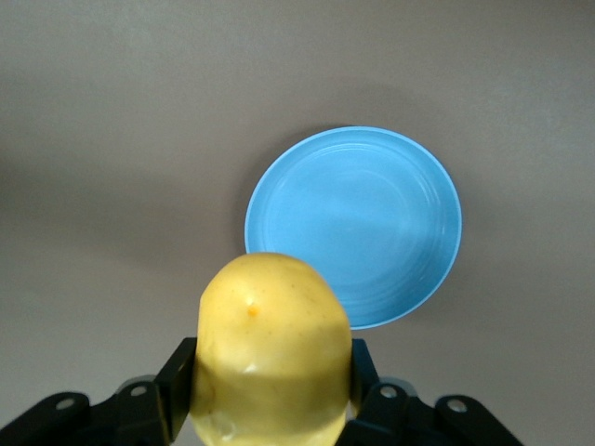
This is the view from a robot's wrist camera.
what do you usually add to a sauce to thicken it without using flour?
a cornstarch slurry

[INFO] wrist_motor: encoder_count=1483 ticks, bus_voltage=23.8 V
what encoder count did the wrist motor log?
The wrist motor logged an encoder count of 1483 ticks.

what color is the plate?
light blue

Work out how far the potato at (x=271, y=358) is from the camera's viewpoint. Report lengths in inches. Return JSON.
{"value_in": 4.8}

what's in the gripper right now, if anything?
a smooth yellow potato-like object

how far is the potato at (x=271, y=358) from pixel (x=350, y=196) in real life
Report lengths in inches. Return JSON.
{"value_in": 9.2}

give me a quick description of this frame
A black two-finger gripper has a rounded yellow object between its jaws, with a round blue plate on a plain grey surface beyond it.

